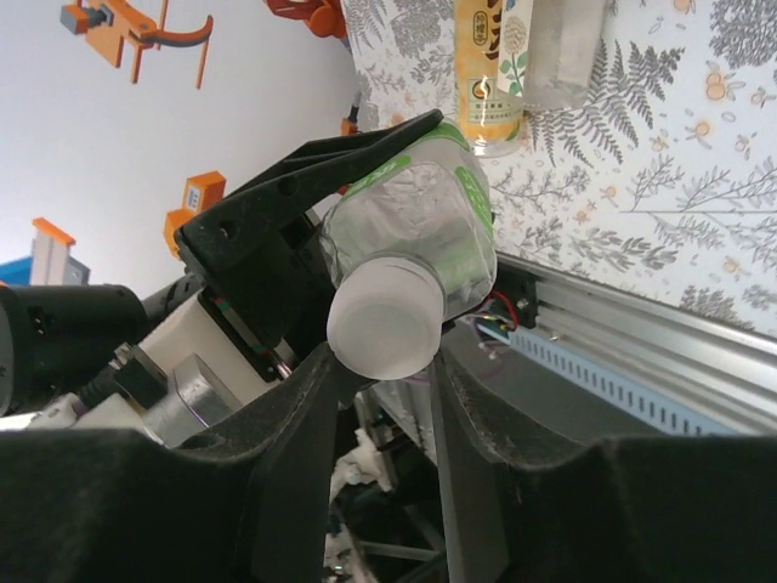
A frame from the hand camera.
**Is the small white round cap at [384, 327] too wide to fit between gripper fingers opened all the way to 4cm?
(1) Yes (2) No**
2

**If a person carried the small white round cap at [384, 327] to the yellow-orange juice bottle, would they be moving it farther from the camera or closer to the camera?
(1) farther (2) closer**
1

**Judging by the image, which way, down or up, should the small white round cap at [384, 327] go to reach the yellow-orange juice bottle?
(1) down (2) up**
2

